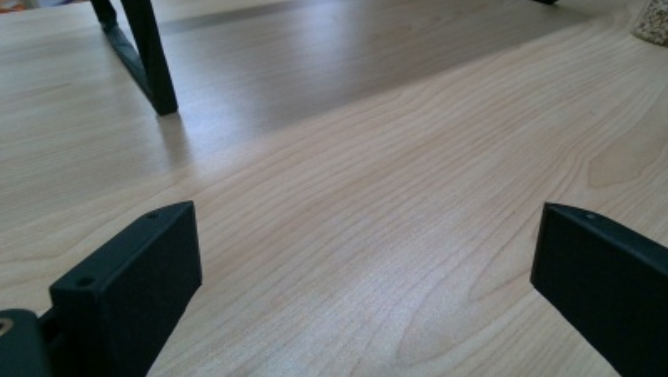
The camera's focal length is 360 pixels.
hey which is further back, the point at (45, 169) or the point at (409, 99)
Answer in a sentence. Checking the point at (45, 169) against the point at (409, 99), the farther from the camera turns out to be the point at (409, 99).
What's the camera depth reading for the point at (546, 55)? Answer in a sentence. The point at (546, 55) lies at roughly 37.9 cm from the camera.
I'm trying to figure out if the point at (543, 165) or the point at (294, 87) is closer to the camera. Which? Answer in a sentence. Looking at the point at (543, 165) and the point at (294, 87), what sits nearer the lens is the point at (543, 165).
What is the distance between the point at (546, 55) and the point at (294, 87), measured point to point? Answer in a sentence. Measured in 3D, the distance from the point at (546, 55) to the point at (294, 87) is 27.0 cm.
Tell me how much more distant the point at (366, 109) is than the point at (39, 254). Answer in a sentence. Taking the point at (39, 254) as the reference, the point at (366, 109) is farther away by 11.0 cm.
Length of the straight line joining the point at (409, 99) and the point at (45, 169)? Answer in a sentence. The real-world distance between the point at (409, 99) and the point at (45, 169) is approximately 26.7 cm.
